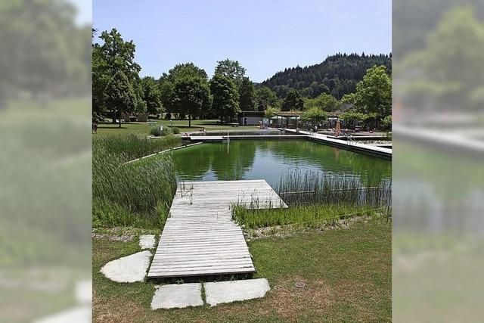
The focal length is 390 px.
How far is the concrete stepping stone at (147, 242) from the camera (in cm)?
497.7
